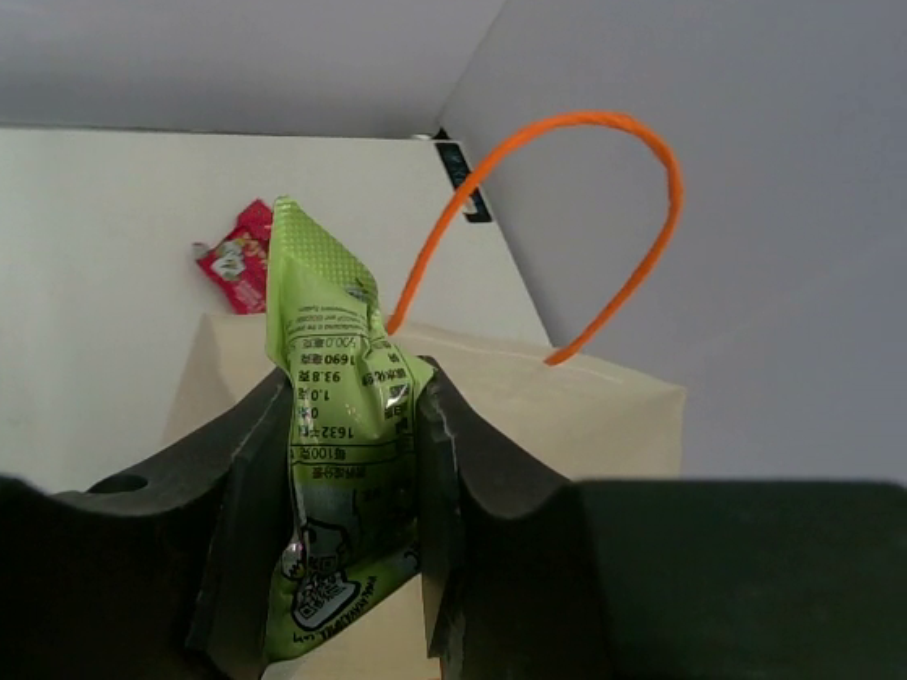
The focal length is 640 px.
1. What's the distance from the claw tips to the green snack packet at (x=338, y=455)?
3.7 cm
